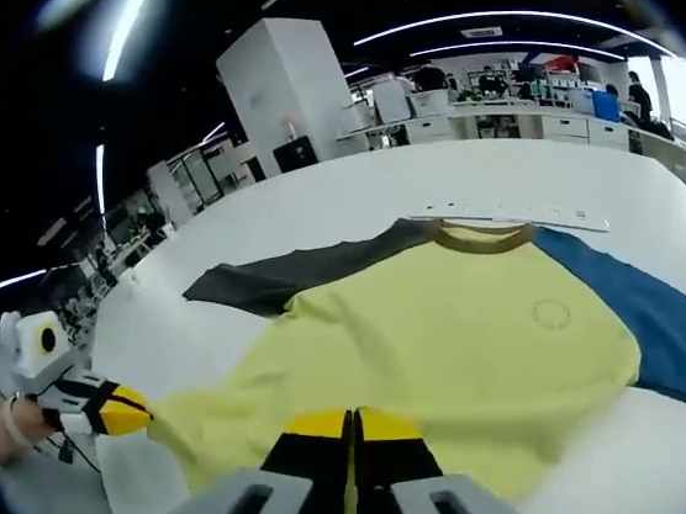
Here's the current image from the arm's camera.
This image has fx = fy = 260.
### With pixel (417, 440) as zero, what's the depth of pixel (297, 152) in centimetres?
231.5

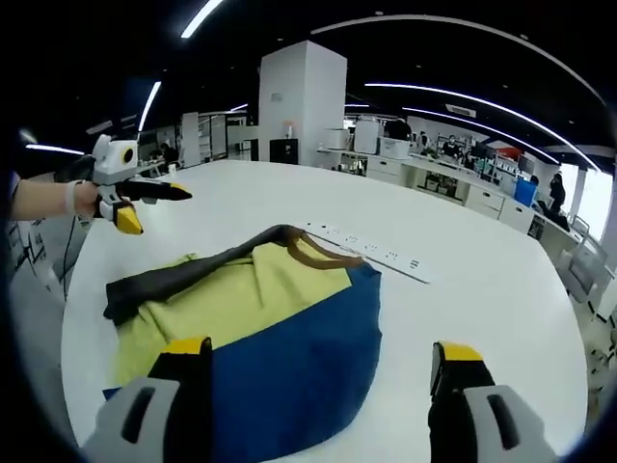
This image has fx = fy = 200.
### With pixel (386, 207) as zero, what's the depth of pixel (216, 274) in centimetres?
-29.4

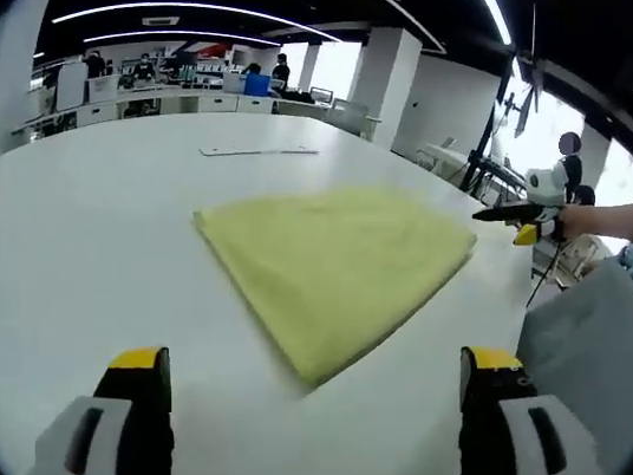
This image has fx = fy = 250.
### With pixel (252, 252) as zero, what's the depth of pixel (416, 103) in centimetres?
403.8

